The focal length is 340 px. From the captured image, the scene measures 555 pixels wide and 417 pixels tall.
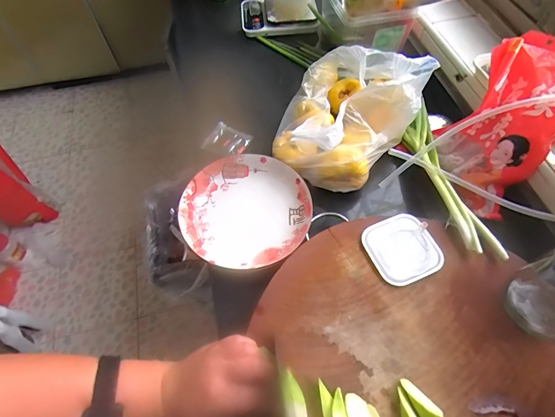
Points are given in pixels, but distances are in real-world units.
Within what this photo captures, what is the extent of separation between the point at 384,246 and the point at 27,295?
163.3 cm

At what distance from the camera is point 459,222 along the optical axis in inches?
18.65

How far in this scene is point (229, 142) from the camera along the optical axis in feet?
2.146

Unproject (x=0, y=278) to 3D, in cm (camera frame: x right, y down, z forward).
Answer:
(-114.0, 28.7, 139.3)

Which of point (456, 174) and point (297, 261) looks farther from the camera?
point (456, 174)

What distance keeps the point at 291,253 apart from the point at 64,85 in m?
2.220

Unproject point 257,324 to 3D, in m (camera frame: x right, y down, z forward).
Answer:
(-0.024, 0.144, 0.419)

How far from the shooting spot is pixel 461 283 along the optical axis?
0.443 m

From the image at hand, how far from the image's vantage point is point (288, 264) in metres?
0.466

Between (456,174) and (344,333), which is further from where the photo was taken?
(456,174)

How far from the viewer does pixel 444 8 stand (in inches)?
26.84

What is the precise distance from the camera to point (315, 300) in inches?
17.17

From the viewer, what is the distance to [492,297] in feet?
1.415

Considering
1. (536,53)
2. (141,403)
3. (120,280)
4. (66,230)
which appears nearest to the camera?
(141,403)

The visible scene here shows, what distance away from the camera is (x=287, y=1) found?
0.810m

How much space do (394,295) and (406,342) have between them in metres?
0.058

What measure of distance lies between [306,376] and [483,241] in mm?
300

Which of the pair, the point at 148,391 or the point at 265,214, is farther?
the point at 265,214

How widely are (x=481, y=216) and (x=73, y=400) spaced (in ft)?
1.928

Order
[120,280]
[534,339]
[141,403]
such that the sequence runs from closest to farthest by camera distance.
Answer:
1. [141,403]
2. [534,339]
3. [120,280]

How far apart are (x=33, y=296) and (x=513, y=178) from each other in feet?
5.789

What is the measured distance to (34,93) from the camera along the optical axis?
6.670 ft

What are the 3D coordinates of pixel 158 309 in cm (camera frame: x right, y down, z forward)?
(-50.6, 43.1, 144.5)
